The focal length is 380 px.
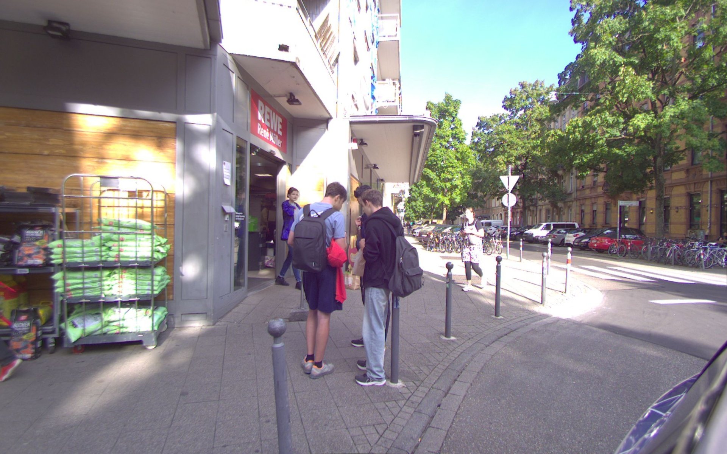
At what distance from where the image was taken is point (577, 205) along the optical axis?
41.1m

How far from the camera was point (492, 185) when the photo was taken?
3921 cm

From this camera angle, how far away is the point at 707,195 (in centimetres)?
2345

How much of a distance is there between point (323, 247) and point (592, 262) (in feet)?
50.5

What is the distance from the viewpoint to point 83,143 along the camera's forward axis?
4.36m

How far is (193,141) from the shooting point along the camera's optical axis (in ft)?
15.4

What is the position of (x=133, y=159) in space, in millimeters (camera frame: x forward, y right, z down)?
(4523, -2705, -738)

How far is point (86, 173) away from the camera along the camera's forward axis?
11.9ft

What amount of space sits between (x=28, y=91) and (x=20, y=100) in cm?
13

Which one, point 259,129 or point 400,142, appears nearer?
point 259,129

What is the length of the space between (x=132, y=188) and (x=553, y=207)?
5165 cm

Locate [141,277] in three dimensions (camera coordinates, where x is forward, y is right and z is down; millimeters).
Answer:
(3895, -2252, 549)

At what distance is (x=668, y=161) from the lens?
76.1ft

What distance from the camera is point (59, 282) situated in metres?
3.62

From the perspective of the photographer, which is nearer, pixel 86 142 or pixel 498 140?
pixel 86 142

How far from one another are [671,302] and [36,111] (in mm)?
10466

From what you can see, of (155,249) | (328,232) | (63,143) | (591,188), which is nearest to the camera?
(328,232)

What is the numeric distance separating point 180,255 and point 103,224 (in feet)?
3.19

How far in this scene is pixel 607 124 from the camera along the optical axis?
19.7 meters

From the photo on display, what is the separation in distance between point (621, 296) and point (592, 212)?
117 feet

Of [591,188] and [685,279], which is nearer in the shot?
[685,279]

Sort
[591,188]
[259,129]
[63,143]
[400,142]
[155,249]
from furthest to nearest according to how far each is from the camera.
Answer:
[591,188] > [400,142] > [259,129] > [63,143] > [155,249]

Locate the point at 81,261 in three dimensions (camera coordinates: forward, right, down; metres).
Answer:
(3.64, -2.68, 0.36)
